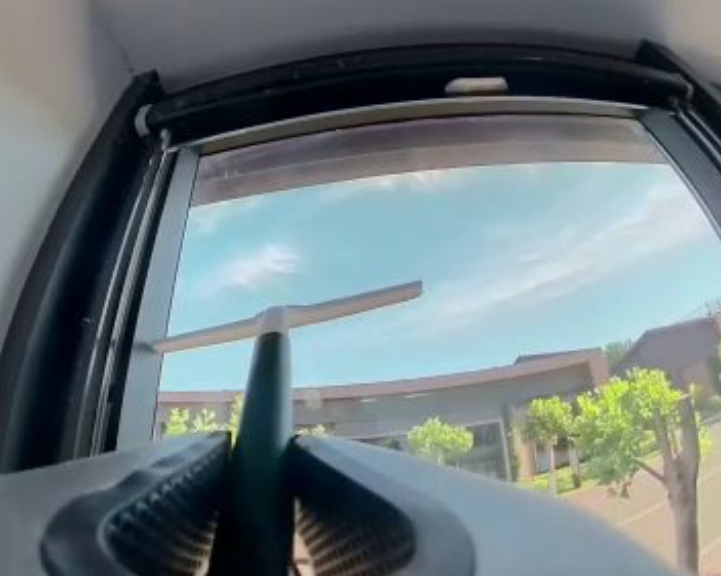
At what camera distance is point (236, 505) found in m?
0.084

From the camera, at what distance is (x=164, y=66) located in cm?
33.0

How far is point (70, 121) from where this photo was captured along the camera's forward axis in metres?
0.213

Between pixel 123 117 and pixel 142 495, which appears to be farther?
pixel 123 117

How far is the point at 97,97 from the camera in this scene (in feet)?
0.822

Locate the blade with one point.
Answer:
(287, 318)

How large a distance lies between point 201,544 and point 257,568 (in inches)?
0.92

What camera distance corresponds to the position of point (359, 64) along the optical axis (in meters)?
0.332

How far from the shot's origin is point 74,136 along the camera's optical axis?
0.221 meters

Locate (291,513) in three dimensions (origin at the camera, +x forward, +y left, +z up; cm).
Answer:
(9.1, 1.9, -7.8)

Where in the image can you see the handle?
[248,505]

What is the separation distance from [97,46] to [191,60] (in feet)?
0.437

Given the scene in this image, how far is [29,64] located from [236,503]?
41.3 centimetres

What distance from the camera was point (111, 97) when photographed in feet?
0.904

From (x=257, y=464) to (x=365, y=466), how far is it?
38 mm

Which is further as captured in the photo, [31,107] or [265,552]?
[31,107]

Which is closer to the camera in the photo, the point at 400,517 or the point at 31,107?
the point at 400,517

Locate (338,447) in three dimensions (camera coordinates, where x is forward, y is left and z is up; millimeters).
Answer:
(99, 5, -54)

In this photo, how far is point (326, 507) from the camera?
85mm
